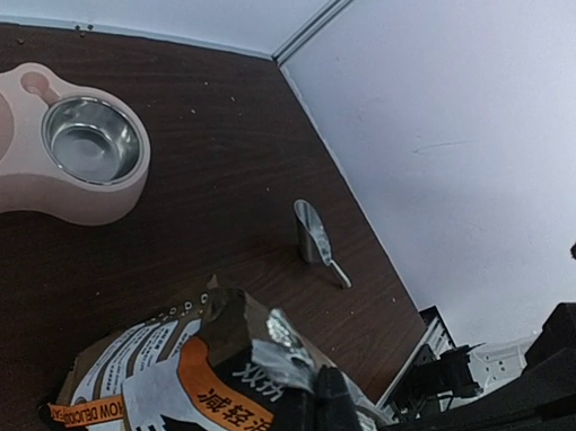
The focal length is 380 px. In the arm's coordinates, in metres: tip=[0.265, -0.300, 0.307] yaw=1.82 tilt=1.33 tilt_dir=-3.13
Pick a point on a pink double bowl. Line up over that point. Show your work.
Pink double bowl: at (34, 142)
Going straight down, the gripper lands at: (78, 426)
Gap right in the picture ≈ -0.146 m
Gap up in the picture ≈ 0.213 m
Picture right, in the arm's axes = (cos(yaw), sin(yaw)) = (cos(1.82), sin(1.82)) = (-0.247, 0.969)
Picture up, in the arm's axes = (-sin(yaw), cos(yaw)) = (-0.969, -0.247)
Move = gap right · picture right + gap up · picture up = -0.146 · (-0.247, 0.969) + 0.213 · (-0.969, -0.247) = (-0.170, -0.194) m
Goal = tip + move = (0.265, -0.300) + (-0.170, -0.194) = (0.095, -0.494) m
Distance to move = √((-0.170)² + (-0.194)²) = 0.258 m
Lined up to begin with (within 0.02 m)? 0.258 ≥ 0.02, so no
